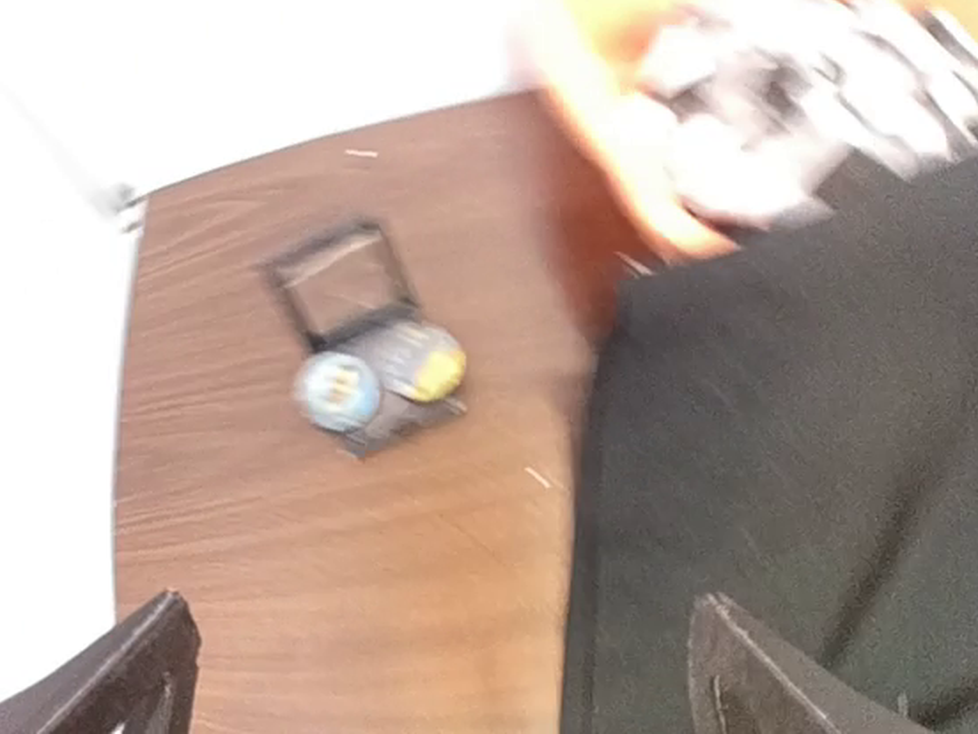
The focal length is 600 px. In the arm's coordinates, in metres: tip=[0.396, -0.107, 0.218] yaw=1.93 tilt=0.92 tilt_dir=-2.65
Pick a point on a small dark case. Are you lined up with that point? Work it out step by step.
Small dark case: pixel (342, 282)
Spot straight below the gripper: (515, 621)
Offset right in the picture ≈ -0.087 m
Offset up in the picture ≈ 0.181 m
Picture right, in the arm's axes = (cos(yaw), sin(yaw)) = (cos(1.93), sin(1.93)) = (-0.352, 0.936)
Picture up, in the arm's axes = (-sin(yaw), cos(yaw)) = (-0.936, -0.352)
Move = offset right × picture right + offset up × picture up = -0.087 × (-0.352, 0.936) + 0.181 × (-0.936, -0.352) = (-0.139, -0.145) m
New position = tip + move = (0.396, -0.107) + (-0.139, -0.145) = (0.257, -0.252) m
Distance to move = √((-0.139)² + (-0.145)²) = 0.201 m
Lined up (within 0.02 m)? 0.201 ≥ 0.02, so no
